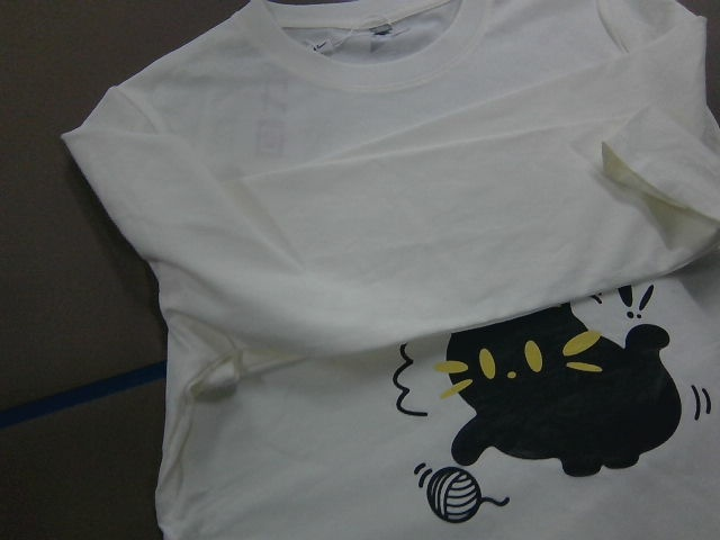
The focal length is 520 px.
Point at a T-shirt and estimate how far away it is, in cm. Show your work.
Location: (371, 196)
Opposite edges: (155, 270), (679, 268)
Span in pixels = √((679 − 155)² + (270 − 268)²) = 524 px
True span ≈ 34.6 cm
Distance from the camera = focal length × true span / span in pixels = 520 × 34.6 / 524 = 34.3 cm
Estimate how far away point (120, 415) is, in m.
0.303
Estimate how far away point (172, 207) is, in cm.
34.4
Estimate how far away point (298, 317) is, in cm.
32.3
